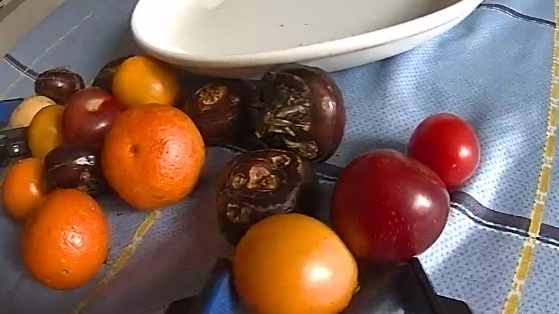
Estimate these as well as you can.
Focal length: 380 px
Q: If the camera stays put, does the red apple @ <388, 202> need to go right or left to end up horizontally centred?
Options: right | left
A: left
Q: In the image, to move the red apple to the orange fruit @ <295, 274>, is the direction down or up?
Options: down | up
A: down
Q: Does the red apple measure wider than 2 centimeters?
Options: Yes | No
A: Yes
